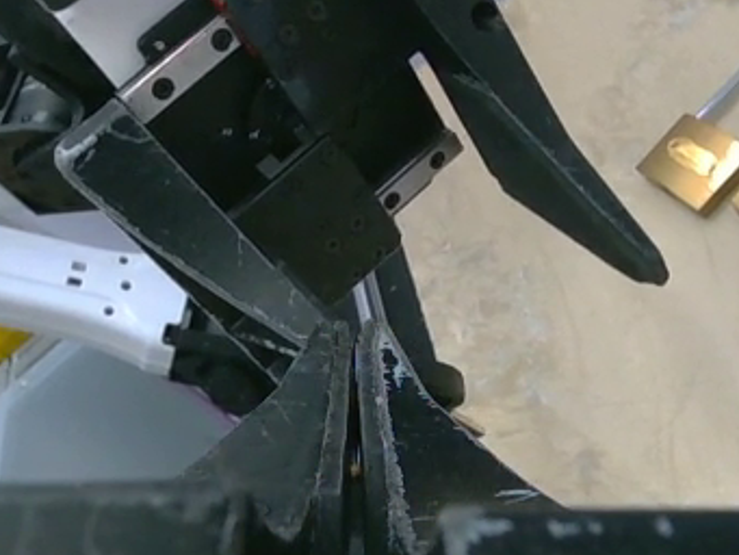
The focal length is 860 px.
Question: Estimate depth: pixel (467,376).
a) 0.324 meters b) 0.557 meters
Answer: b)

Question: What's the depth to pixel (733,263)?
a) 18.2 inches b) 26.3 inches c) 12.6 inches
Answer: a)

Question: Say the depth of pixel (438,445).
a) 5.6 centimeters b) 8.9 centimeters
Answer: b)

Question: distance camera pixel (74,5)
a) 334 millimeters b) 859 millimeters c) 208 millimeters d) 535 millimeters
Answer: c)

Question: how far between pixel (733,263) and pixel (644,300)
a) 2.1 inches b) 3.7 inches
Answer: a)

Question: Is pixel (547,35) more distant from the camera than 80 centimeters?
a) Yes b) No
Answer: b)

